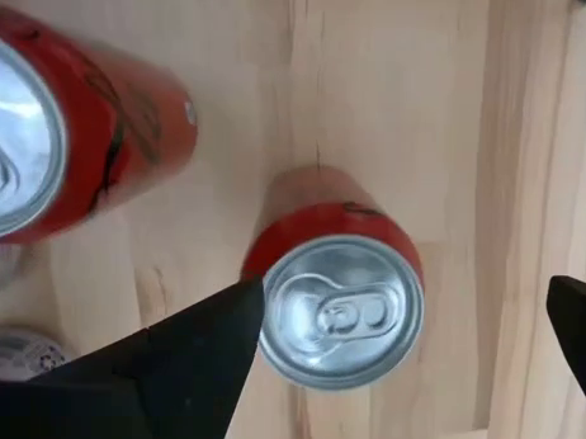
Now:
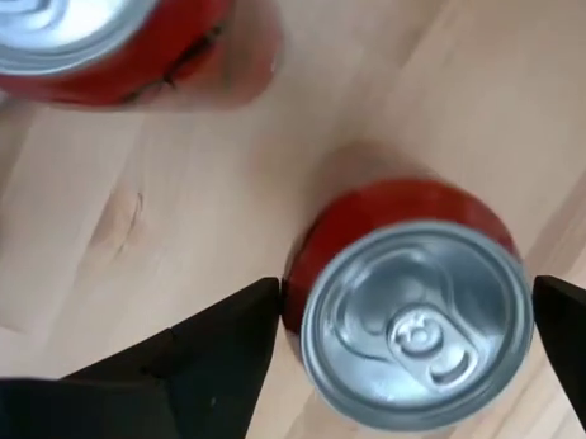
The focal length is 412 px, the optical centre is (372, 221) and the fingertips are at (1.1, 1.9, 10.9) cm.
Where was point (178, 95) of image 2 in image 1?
[123, 188]
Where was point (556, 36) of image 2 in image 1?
out of view
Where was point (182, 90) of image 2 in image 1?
[123, 183]
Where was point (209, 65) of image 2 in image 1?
[131, 157]
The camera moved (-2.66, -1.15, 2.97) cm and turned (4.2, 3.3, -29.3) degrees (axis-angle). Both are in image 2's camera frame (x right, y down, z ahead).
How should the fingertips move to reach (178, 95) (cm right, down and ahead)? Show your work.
Same point in image 1: (123, 188)
Lens distortion: small
With the camera's turn undone = (123, 188) rotated by (-4.2, -3.3, 29.3) degrees = (136, 90)
Disparity in x = 136 - 178 = -42 px
Pixels from centre = 136 - 372 = -236 px
Depth = (focal length × move right - pixels from centre × move ahead) / disparity = (412 × (-2.66) - (-236) × 2.97) / (-42) = (-1095.92 - (-700.92)) / (-42) = -395 / (-42) = 9.4 cm
Right of the camera = (x - centre x) × depth / focal length = (178 - 372) × 9.4 / 412 = -4.4 cm
Down from the camera = (y - centre y) × depth / focal length = (95 - 221) × 9.4 / 412 = -2.9 cm
Offset = (right, down, depth) - fingertips = (-4.4, -2.9, 9.4) - (1.1, 1.9, 10.9) = (-5.5, -4.8, -1.5) cm
Between the fingers? no
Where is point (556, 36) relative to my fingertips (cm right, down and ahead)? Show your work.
Same point in image 1: out of view, so can't triangulate
Depth by eye ≈ 20.0 cm
Right of the camera = (x - centre x) × depth / focal length = (556 - 372) × 20.0 / 412 = 8.9 cm
Down from the camera = (y - centre y) × depth / focal length = (36 - 221) × 20.0 / 412 = -9.0 cm
Offset = (right, down, depth) - fingertips = (8.9, -9.0, 20.0) - (1.1, 1.9, 10.9) = (7.8, -10.9, 9.1) cm
Between the fingers? no
